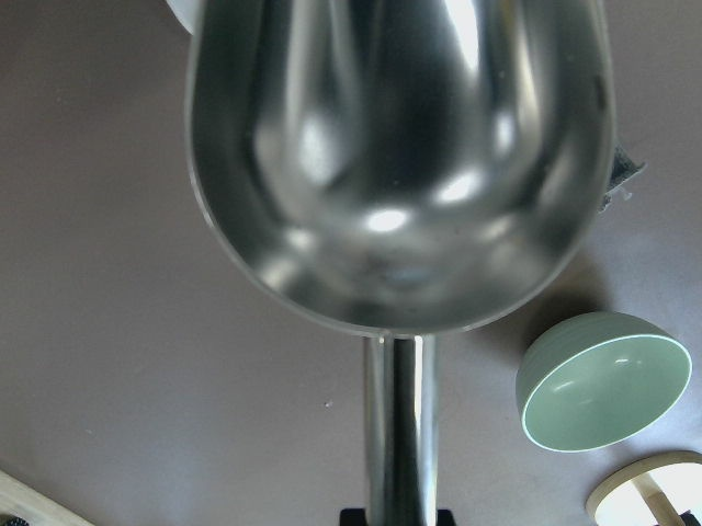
How far back from the lens is point <426, 255> in cm?

12.7 cm

How distant is point <97, 435> from point <421, 476> in cm?

39.3 cm

Point <97, 435> further away than point <421, 476>? Write 1 for yes and 0 for no.

1

